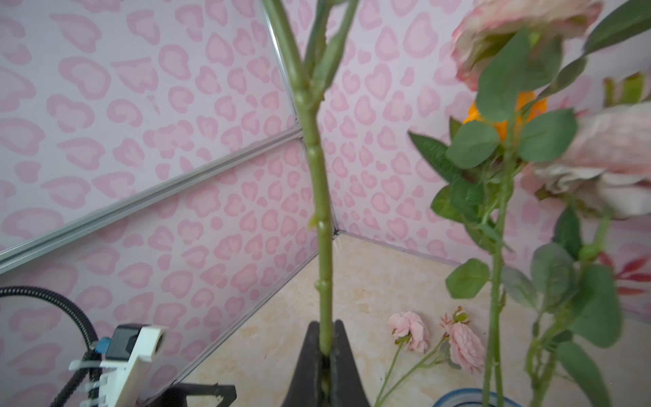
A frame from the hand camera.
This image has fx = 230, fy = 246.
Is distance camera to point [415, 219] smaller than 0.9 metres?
Yes
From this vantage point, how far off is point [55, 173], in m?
Its depth is about 0.434 metres.
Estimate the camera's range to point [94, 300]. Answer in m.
I'd estimate 0.491 metres.
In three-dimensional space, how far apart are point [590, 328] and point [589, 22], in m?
It's about 0.170 metres.
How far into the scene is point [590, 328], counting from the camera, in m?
I'd say 0.125 metres.
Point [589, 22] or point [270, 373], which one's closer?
Pretty sure it's point [589, 22].
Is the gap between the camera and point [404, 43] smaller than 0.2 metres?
No
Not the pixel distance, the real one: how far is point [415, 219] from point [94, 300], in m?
I'd say 0.796 metres.
